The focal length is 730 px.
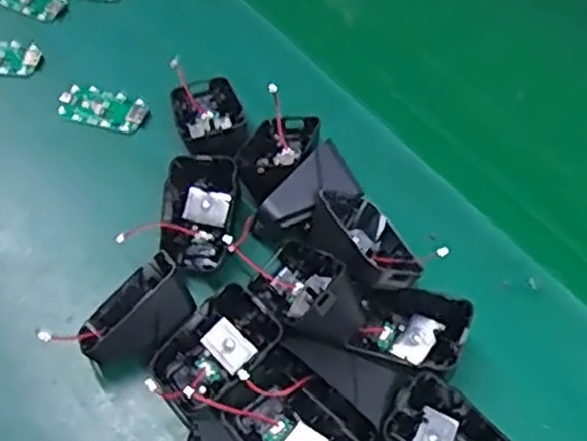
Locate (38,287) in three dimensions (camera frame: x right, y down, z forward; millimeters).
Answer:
(-155, 41, 432)

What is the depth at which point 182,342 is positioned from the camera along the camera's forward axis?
400 mm

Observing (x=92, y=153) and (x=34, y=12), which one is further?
(x=34, y=12)

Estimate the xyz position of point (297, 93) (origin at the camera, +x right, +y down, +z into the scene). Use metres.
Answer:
(0.002, -0.085, 0.496)

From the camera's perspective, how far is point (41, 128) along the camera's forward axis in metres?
0.498

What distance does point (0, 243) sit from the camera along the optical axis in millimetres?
450

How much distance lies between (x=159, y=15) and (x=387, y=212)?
24.2 centimetres

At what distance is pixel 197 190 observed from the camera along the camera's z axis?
44.8 centimetres

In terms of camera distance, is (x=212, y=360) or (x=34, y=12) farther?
(x=34, y=12)

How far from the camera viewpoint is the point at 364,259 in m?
0.397

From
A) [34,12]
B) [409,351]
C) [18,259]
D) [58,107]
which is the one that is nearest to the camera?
[409,351]

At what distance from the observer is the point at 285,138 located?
1.605 feet

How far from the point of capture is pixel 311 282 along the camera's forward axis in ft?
1.365

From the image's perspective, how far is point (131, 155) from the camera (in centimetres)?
48.2

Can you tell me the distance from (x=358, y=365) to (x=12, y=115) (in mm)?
303

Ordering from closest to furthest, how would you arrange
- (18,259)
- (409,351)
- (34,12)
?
(409,351) → (18,259) → (34,12)

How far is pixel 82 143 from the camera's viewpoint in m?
0.496

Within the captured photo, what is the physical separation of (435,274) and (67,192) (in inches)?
9.41

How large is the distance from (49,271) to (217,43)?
20.3 centimetres

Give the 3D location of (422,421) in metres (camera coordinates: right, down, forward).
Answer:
(0.066, 0.103, 0.374)

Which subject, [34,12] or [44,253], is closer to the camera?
[44,253]

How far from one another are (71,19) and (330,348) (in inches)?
13.89

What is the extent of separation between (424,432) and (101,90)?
325 mm
